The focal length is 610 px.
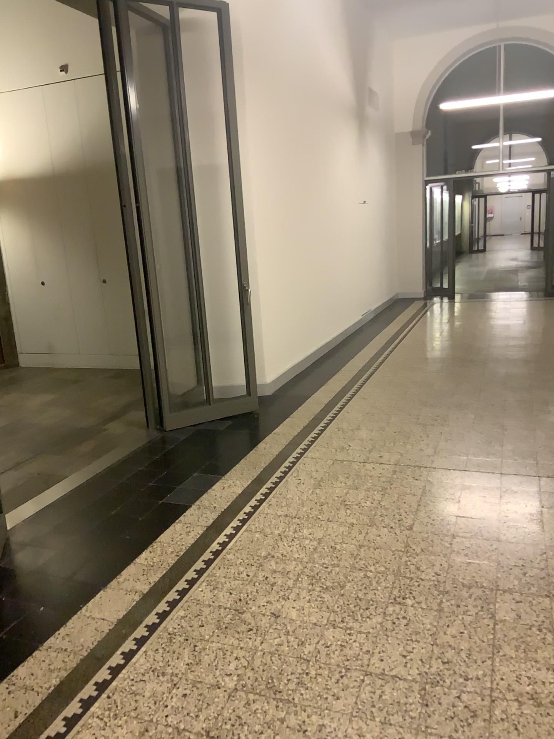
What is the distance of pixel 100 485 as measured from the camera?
3723 mm

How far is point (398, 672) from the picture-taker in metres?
2.05

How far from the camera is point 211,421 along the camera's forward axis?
4875 mm

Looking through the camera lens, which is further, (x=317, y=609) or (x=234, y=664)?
(x=317, y=609)

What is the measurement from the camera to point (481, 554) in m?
2.73

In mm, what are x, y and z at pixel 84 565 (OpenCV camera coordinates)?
(-884, 940, 2818)

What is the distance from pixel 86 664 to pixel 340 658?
868 millimetres

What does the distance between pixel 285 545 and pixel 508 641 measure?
1.09 metres

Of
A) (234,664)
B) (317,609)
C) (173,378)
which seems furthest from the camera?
(173,378)

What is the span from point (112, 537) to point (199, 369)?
6.35 feet

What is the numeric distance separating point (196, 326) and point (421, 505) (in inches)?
90.7

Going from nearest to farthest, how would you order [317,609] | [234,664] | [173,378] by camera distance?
1. [234,664]
2. [317,609]
3. [173,378]

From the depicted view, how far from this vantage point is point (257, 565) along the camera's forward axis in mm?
2762

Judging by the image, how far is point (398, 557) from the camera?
2752 millimetres

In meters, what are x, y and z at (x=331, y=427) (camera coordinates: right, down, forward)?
(0.42, 0.49, 4.55)

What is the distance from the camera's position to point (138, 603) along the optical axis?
2514 mm

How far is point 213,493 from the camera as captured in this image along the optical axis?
3539mm

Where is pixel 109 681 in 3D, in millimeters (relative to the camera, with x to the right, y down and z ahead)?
(-567, 1092, 2092)

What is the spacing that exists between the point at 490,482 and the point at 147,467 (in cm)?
211

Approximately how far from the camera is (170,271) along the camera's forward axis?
4.64 meters

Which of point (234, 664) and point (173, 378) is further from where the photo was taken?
point (173, 378)

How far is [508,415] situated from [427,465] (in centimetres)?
113
